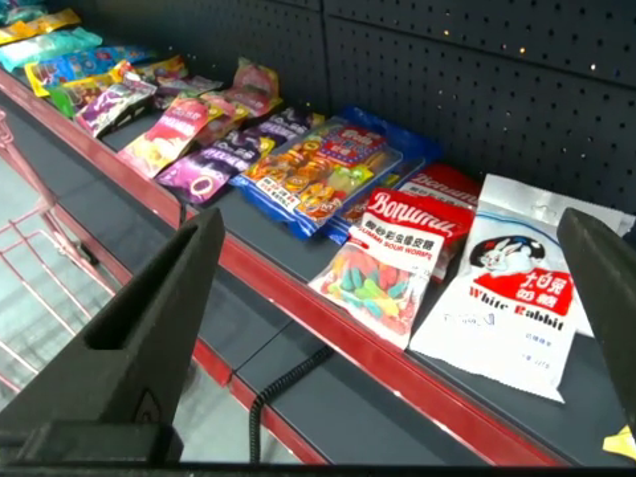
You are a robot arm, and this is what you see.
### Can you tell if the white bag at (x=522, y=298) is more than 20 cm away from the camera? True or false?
true

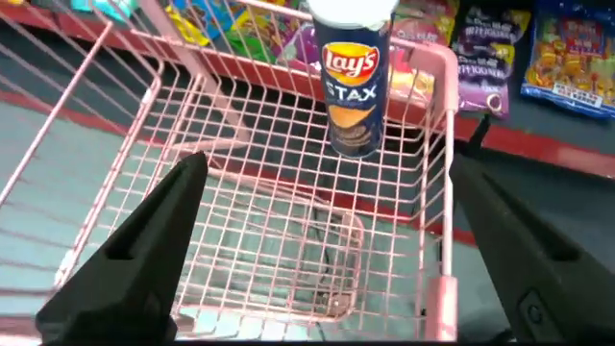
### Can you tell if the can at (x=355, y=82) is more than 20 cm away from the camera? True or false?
true

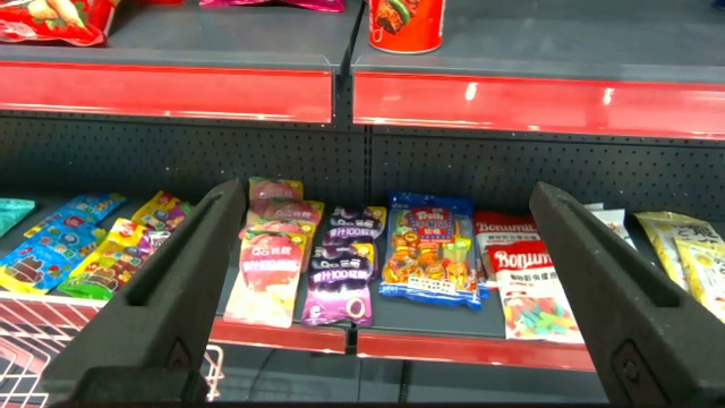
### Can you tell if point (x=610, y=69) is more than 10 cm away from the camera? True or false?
true

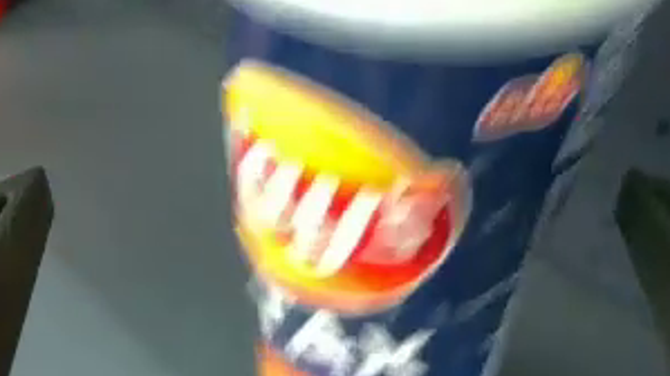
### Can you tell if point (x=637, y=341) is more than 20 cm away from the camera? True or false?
true

